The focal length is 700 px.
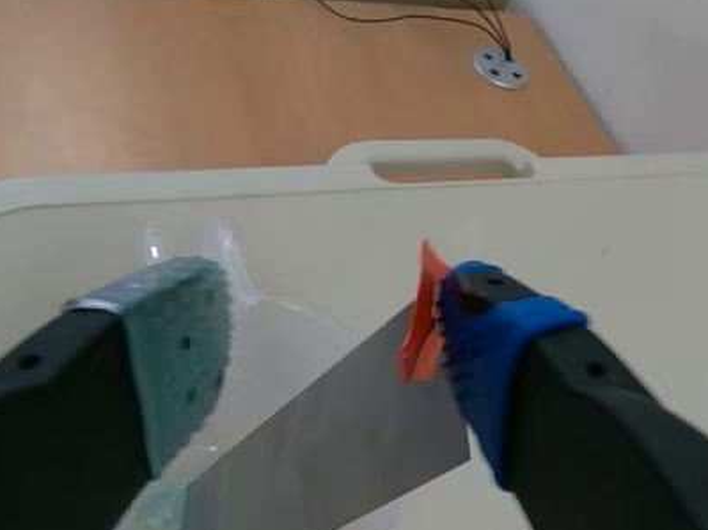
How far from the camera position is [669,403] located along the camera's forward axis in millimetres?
325

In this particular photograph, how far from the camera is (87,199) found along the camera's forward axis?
1.032 ft

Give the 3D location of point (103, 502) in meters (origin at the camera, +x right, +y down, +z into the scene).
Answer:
(-0.029, 0.028, 0.082)

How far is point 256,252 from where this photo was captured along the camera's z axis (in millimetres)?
320

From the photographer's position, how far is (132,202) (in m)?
0.319

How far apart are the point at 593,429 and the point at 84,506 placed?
0.056 metres

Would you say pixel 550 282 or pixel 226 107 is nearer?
pixel 550 282

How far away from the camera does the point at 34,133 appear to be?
612 millimetres

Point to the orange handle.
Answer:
(424, 332)

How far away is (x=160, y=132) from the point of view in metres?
0.647

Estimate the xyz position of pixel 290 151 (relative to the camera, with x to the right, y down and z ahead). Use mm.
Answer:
(-60, -108, 669)

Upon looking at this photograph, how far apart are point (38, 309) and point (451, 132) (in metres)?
0.541

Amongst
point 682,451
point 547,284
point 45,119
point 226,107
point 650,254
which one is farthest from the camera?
point 226,107

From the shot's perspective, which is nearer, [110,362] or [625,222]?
[110,362]

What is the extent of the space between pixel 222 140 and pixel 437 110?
9.51 inches

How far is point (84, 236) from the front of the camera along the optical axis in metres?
0.304

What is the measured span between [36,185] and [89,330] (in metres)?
0.262

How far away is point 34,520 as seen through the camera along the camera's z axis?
71mm
